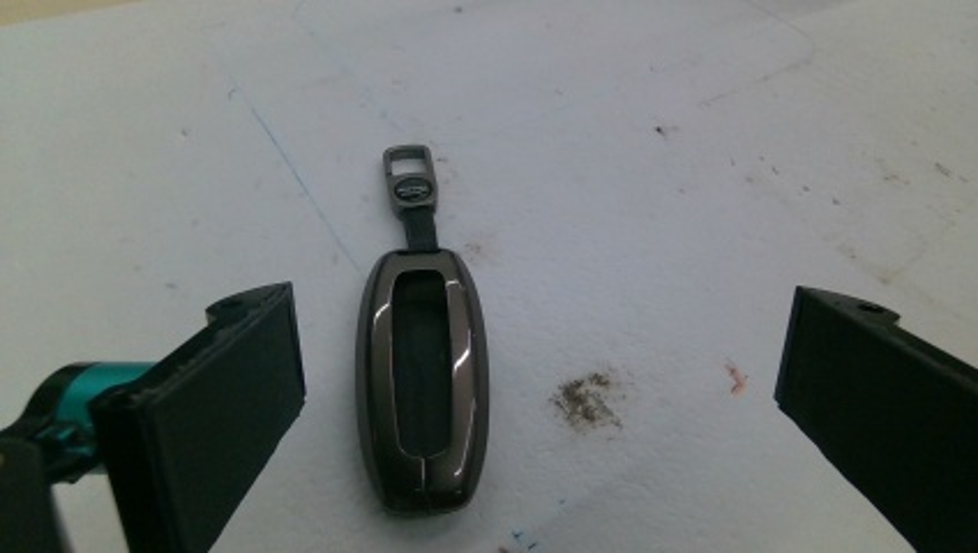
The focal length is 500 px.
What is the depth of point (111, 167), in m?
0.22
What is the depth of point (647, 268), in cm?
20.0
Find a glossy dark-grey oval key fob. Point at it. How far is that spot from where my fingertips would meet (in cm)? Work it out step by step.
Where the fingertips would meet: pixel (534, 305), depth ≈ 11.2 cm
Glossy dark-grey oval key fob: pixel (423, 381), depth ≈ 15.3 cm
Forward = object depth - fingertip depth = 15.3 - 11.2 = 4.1 cm
Right of the fingertips ≈ -3.0 cm
Down from the fingertips ≈ 2.6 cm
Total distance = √(forward² + right² + down²) = √(4.1² + (-3.0)² + 2.6²) = 5.7 cm
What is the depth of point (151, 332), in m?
0.17
